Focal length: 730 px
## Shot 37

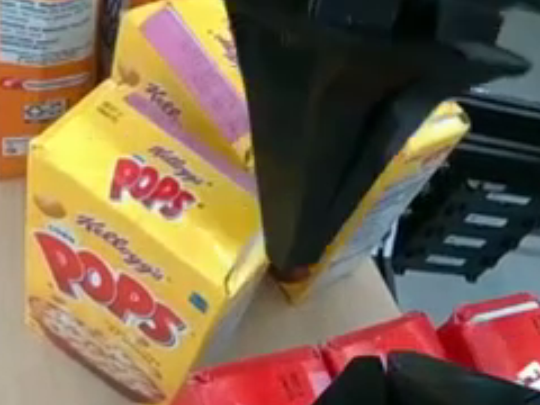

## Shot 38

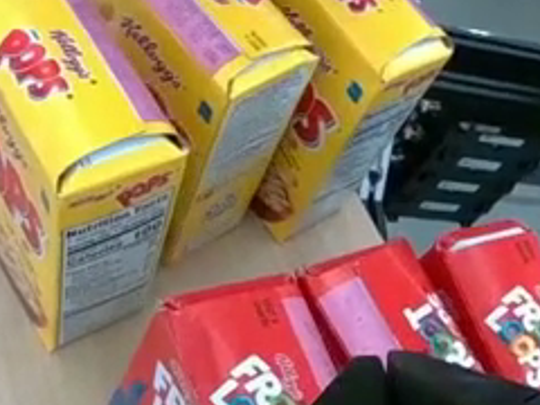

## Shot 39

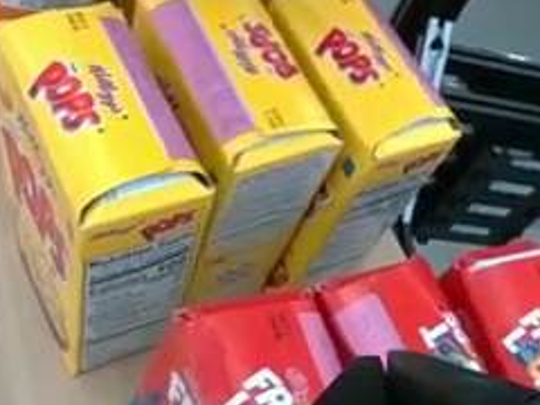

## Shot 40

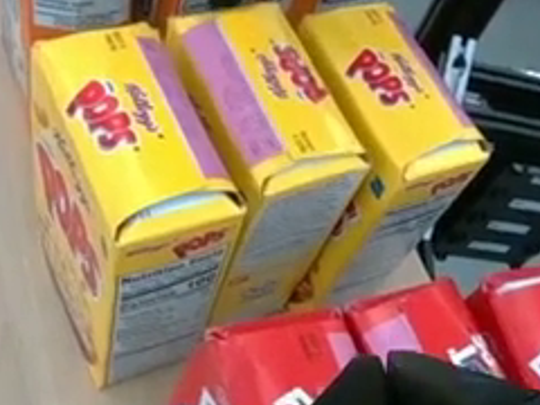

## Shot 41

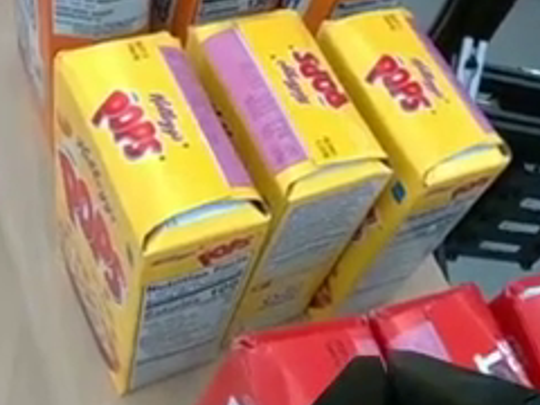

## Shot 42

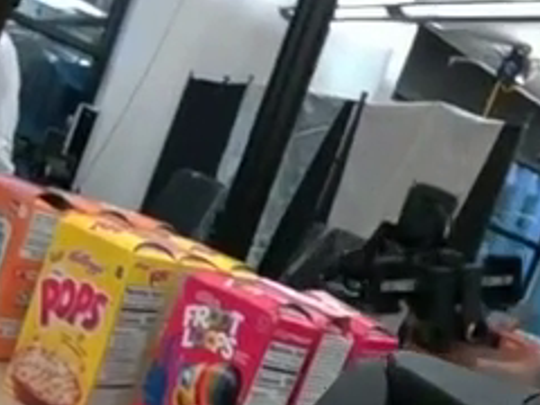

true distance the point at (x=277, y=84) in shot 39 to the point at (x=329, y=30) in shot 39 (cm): 4
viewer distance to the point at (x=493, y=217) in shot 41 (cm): 70
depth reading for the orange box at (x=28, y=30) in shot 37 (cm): 27
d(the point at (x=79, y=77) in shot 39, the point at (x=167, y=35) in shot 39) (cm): 3
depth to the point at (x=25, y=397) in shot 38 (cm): 28
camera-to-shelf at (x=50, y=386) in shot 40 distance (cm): 29
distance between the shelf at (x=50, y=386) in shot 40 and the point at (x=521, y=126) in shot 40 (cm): 49
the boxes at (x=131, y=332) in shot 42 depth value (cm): 46
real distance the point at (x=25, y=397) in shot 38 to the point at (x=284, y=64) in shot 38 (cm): 16
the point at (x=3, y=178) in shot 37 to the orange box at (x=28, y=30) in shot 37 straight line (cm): 9
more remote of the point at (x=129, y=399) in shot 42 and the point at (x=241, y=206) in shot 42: point at (x=241, y=206) in shot 42
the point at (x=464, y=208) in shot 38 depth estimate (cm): 77
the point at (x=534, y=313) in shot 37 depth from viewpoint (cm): 23
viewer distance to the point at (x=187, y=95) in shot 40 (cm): 24
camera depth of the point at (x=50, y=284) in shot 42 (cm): 48
